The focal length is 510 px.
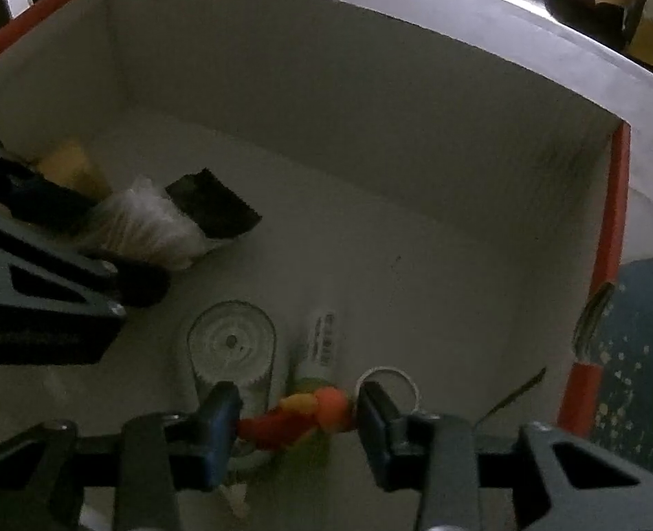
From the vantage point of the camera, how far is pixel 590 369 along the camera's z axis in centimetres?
12.4

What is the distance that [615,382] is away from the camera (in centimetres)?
23.4

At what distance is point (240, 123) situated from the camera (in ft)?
0.933

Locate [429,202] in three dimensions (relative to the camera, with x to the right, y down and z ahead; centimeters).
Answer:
(5.4, -3.3, 26.7)

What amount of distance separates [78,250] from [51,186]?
0.091ft

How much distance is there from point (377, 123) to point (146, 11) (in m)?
0.140

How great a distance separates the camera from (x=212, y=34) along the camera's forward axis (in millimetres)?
242

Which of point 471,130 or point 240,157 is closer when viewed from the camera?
point 471,130

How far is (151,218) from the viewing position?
0.196 meters

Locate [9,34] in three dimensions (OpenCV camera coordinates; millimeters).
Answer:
(-149, -112, 194)

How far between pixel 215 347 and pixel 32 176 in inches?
4.10

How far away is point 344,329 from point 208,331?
0.062m

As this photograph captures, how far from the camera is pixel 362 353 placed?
0.757 ft

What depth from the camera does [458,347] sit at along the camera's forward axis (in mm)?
235

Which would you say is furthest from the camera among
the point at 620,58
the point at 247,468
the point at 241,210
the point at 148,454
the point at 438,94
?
the point at 620,58

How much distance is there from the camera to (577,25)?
73.07 inches

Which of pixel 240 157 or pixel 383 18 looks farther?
pixel 240 157

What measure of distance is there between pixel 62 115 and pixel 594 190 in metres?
0.270

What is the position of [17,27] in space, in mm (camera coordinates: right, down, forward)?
(-147, -116, 196)

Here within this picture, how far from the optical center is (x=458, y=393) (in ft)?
0.732

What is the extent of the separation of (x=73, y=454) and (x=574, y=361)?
123 millimetres

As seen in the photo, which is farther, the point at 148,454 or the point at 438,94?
the point at 438,94

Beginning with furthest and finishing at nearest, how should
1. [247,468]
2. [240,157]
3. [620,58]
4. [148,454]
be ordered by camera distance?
1. [620,58]
2. [240,157]
3. [247,468]
4. [148,454]
